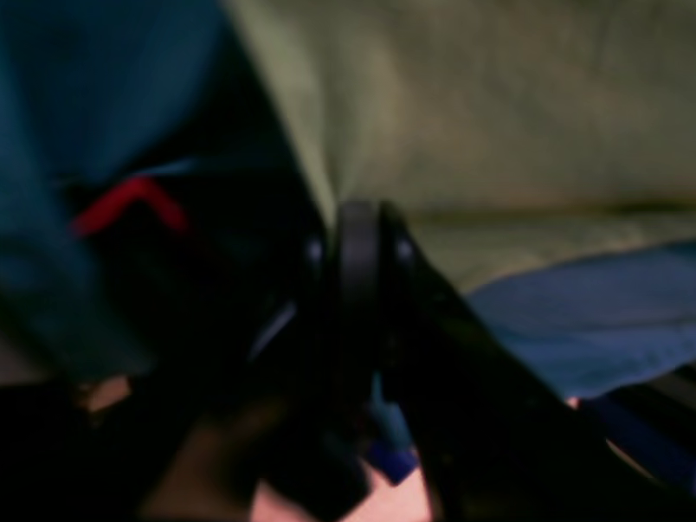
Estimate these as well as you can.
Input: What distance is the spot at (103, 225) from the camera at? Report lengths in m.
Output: 0.106 meters
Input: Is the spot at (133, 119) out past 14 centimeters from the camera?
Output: no
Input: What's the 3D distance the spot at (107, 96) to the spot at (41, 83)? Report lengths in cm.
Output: 1.3 centimeters
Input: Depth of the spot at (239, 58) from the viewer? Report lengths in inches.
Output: 4.1 inches
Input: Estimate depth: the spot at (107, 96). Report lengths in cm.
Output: 10.3 centimeters
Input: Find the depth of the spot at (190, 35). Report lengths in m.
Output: 0.102 meters
